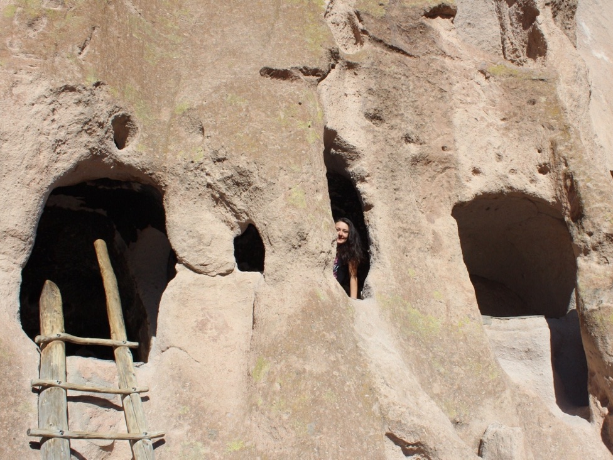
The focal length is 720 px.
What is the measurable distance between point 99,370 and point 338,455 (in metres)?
0.88

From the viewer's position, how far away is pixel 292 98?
9.89 feet

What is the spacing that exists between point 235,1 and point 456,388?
1.97 m

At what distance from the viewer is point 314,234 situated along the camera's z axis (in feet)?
9.06

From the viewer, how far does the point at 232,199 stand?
2834mm

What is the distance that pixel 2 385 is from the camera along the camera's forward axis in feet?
7.15

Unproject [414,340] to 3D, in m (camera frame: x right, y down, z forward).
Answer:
(0.46, 0.47, 3.07)

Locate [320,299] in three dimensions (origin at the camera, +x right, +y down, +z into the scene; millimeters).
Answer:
(52, 255, 2659)

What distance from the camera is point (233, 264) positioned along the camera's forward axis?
282cm

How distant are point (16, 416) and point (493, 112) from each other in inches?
105

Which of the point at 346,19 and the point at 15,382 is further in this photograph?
the point at 346,19

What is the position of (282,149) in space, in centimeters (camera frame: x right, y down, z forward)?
(-10, -32, 286)

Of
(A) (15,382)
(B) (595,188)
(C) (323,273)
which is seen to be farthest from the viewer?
(B) (595,188)

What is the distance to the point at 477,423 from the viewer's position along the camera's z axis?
2.96 m

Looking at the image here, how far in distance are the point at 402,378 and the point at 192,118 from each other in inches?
51.7

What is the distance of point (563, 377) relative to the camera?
136 inches

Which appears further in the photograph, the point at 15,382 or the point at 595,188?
the point at 595,188

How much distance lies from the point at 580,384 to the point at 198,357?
194cm

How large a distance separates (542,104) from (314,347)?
6.39 ft

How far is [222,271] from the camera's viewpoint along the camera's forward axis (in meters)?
2.80

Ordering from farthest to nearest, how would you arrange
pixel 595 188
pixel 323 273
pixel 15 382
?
pixel 595 188, pixel 323 273, pixel 15 382

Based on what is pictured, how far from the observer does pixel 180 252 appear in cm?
278

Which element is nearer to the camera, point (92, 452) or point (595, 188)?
point (92, 452)
